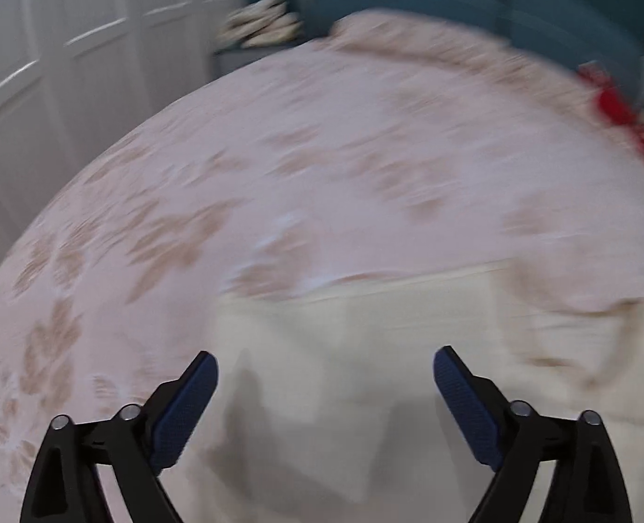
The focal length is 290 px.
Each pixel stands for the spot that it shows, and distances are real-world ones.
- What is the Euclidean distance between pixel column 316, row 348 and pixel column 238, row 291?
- 7.1 cm
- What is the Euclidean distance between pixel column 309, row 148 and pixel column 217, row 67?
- 137.0 cm
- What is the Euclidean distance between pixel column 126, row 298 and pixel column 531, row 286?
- 34.6 cm
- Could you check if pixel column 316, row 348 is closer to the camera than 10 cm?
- no
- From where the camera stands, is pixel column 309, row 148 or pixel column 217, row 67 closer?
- pixel column 309, row 148
